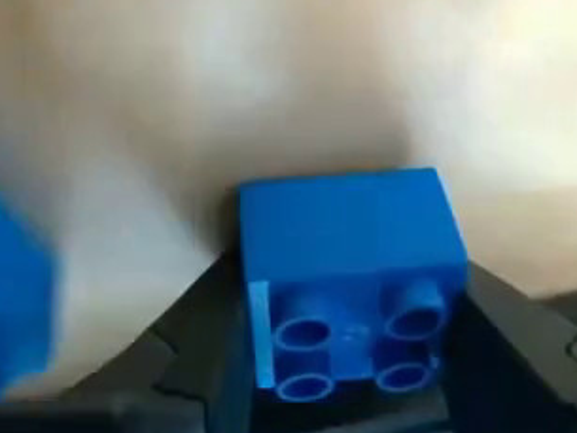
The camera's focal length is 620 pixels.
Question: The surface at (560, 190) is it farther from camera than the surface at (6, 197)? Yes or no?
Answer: yes

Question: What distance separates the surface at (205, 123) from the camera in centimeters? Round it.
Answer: 8

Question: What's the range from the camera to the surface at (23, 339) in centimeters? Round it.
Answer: 8

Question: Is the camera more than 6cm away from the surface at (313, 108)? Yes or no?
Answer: yes

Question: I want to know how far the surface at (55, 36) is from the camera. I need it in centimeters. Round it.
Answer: 7

